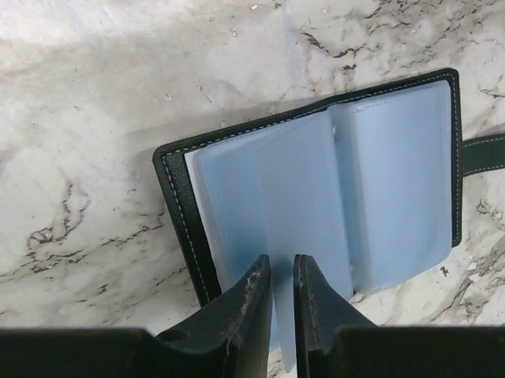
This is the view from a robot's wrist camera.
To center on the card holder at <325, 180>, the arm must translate right.
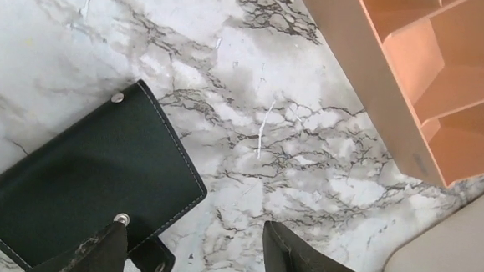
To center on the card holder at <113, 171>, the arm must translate left.
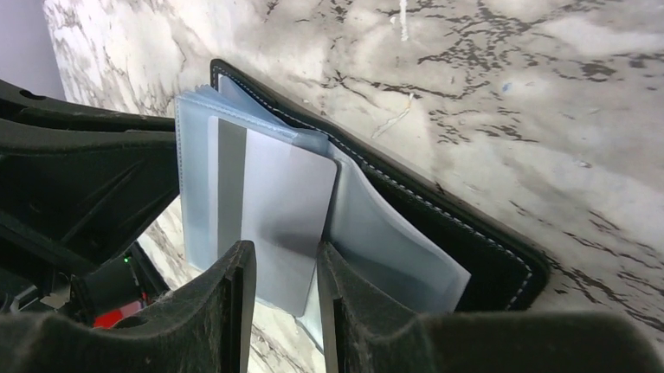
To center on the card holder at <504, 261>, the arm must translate right.
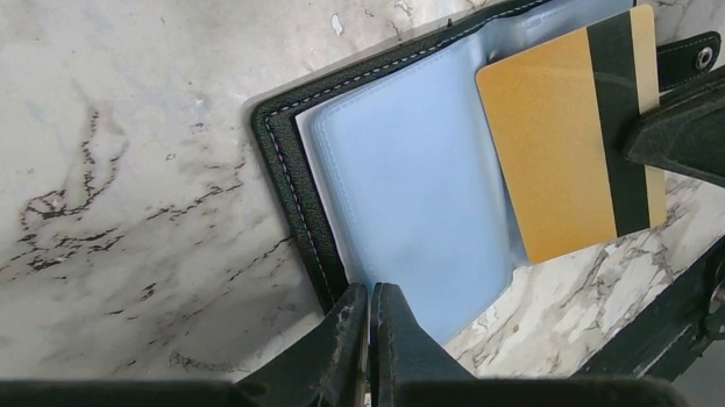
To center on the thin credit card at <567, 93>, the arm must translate right.
